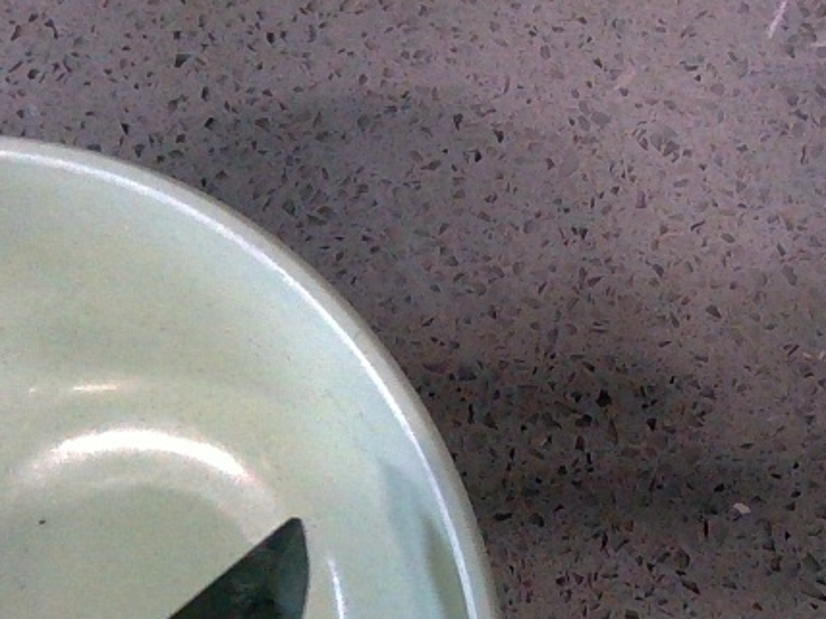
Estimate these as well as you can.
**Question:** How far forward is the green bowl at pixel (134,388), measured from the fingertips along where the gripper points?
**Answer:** 0.033 m

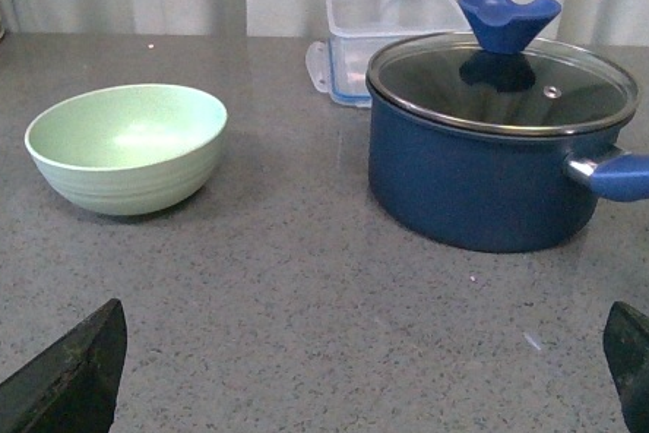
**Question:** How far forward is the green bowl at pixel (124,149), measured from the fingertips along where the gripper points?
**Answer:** 0.329 m

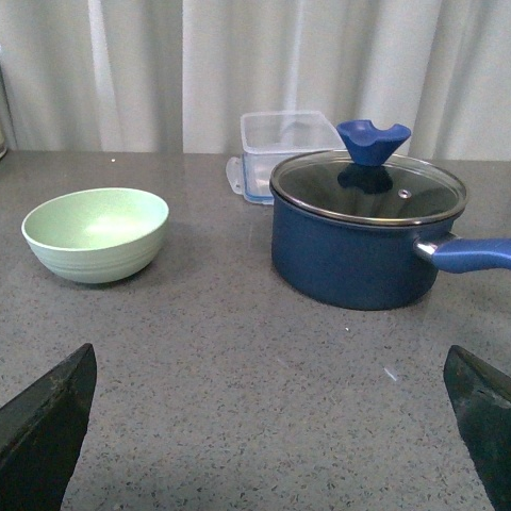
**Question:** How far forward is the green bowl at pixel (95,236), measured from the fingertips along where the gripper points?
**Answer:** 0.328 m

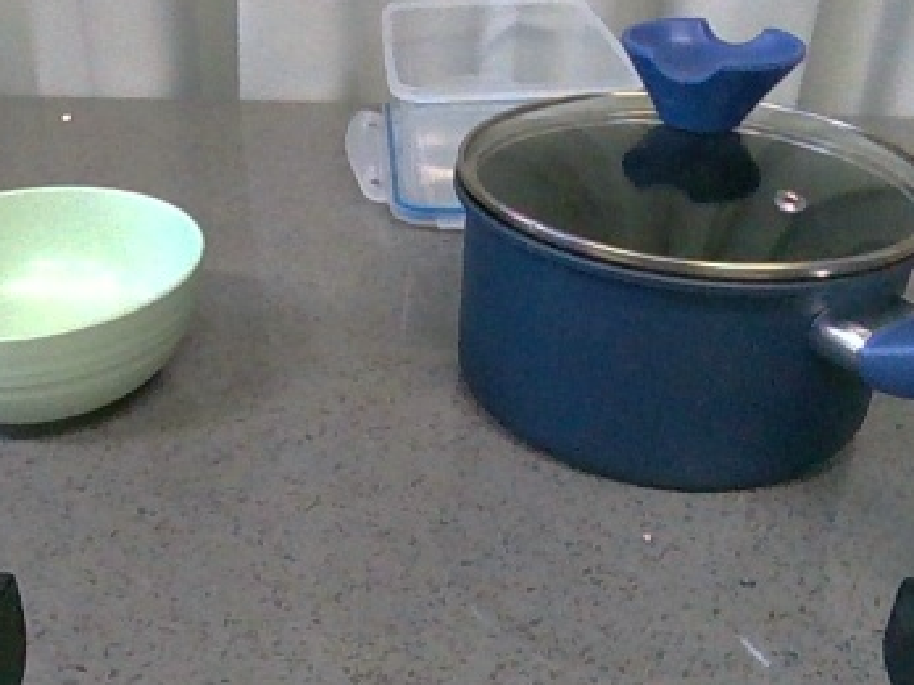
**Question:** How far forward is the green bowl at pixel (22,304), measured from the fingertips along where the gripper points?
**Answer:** 0.329 m

